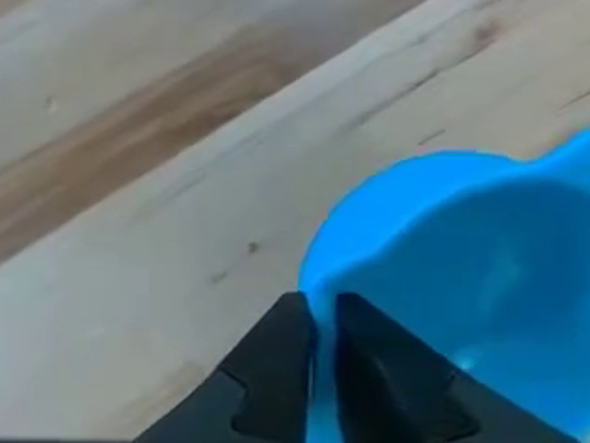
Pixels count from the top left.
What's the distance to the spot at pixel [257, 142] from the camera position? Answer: 5.7 inches
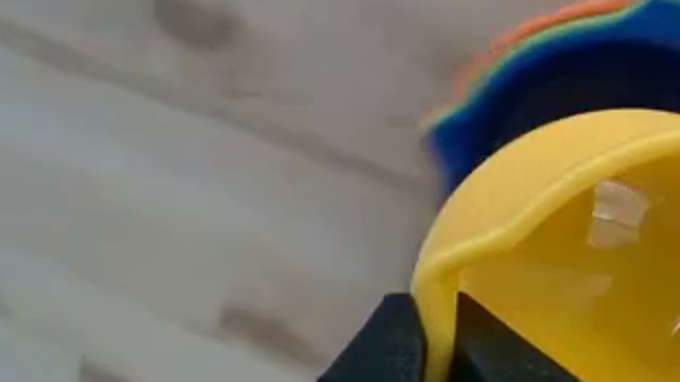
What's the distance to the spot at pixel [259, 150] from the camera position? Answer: 10.1 inches
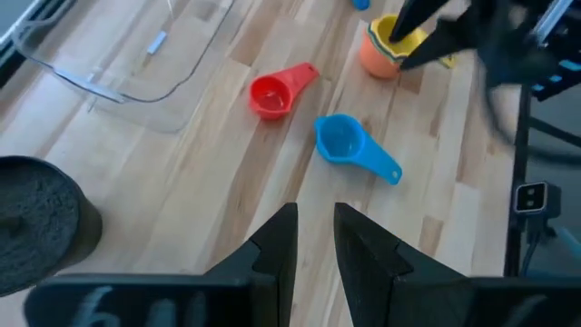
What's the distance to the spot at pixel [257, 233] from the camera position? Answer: 3.1 inches
